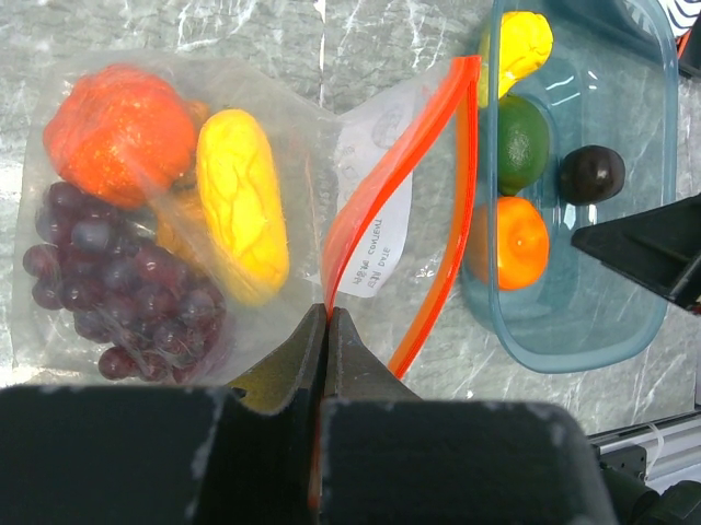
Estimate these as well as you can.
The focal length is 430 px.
Is pixel [639, 408] more remote from the camera than pixel [353, 370]?
1: Yes
2: No
1: Yes
What is the distance between the camera and pixel [619, 100]?
1: 26.9 cm
2: 51.4 cm
3: 14.1 cm
2: 51.4 cm
Range to pixel [43, 182]?
1: 58.1 cm
2: 12.6 cm
3: 27.0 cm
4: 5.9 cm
3: 27.0 cm
Compute the norm of the vector from pixel [622, 207] to pixel [353, 370].
1: 56.0 cm
2: 27.8 cm
3: 13.8 cm
1: 56.0 cm
What depth does the camera see pixel [421, 366] at?
1: 73.1 cm
2: 40.9 cm
2: 40.9 cm
Find the depth of pixel [547, 72].
1: 46.1 cm
2: 72.2 cm
1: 46.1 cm
Along the viewing direction, how far away is pixel [622, 207]?
1: 52.6 cm
2: 103.2 cm
1: 52.6 cm
